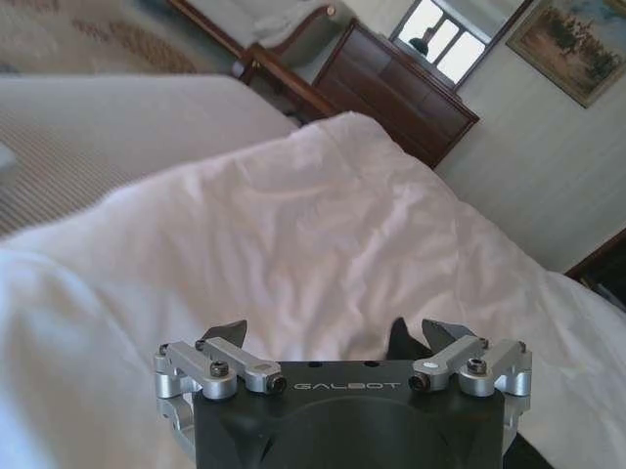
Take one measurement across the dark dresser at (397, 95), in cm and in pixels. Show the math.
Physical span ≈ 108.3 cm
Edge pixels: (332, 53), (460, 137)
Span in pixels = √((460 − 332)² + (137 − 53)²) = 153 px
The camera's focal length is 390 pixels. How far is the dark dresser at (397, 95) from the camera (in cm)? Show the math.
Distance from the camera = focal length × physical span ÷ span in pixels = 390 × 108.3 ÷ 153 = 276.1 cm
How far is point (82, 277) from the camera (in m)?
0.27
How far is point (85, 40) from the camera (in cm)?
191.7
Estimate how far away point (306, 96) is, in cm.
148.4
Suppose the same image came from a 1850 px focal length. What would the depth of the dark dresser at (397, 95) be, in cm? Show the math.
Distance from the camera = focal length × physical span ÷ span in pixels = 1850 × 108.3 ÷ 153 = 1309.5 cm
